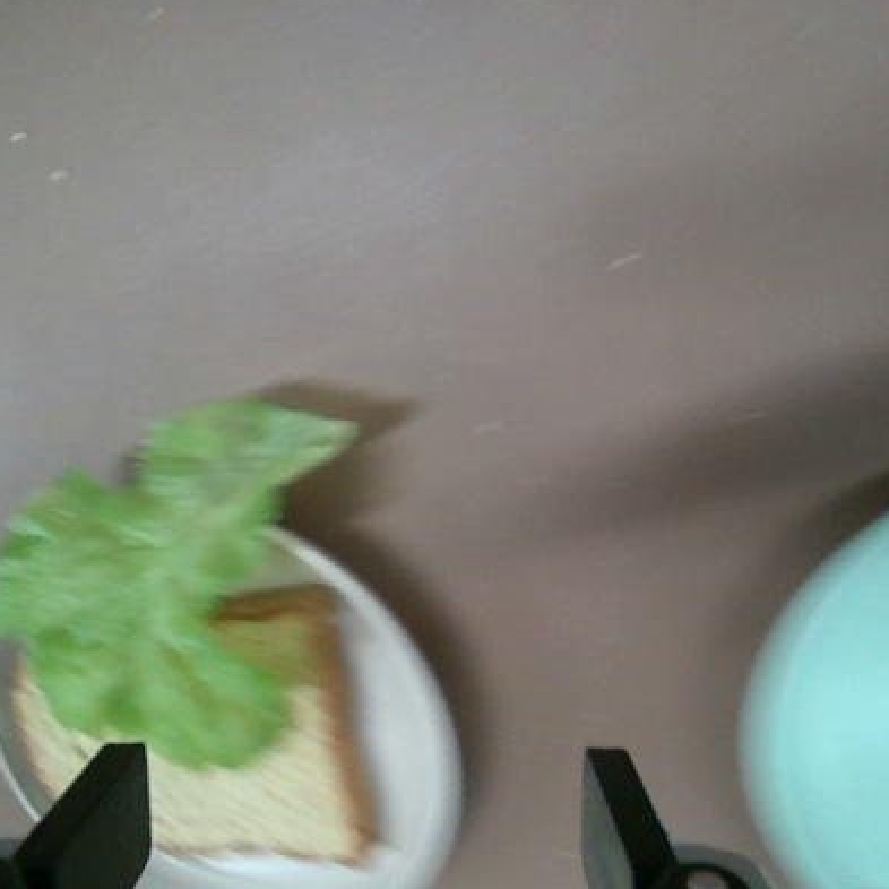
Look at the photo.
**Tell me the horizontal and vertical moves to align the end effector with the lettuce @ (143, 582). Give it in m.**
Left: 0.083 m, up: 0.005 m

**Would the hand remain short of the lettuce @ (143, 582) following a 0.06 m forward move along its axis? Return a boolean.**
True

